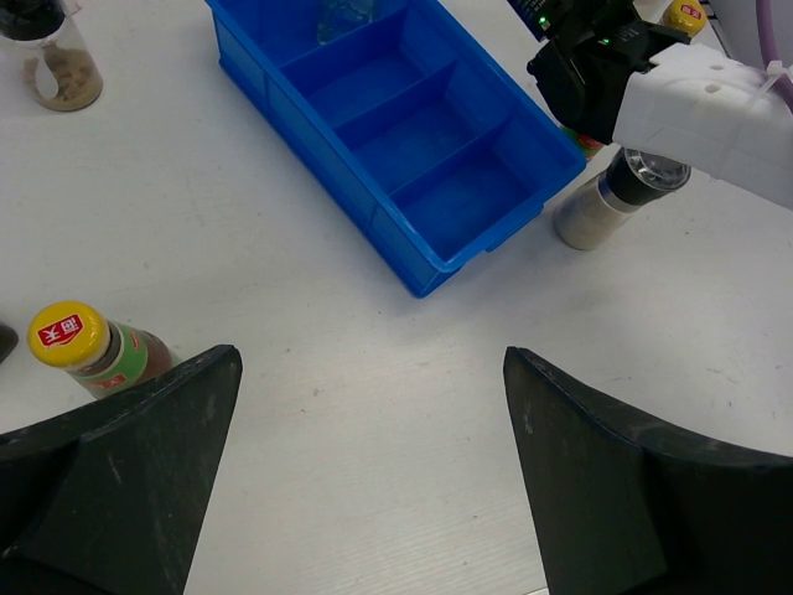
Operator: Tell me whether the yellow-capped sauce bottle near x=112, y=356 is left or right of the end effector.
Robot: left
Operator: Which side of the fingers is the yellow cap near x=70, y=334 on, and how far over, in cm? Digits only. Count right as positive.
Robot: -14.7
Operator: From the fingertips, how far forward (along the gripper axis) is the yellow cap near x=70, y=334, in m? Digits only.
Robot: 0.052
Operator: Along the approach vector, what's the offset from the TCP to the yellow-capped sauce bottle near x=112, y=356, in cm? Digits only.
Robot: 5.8
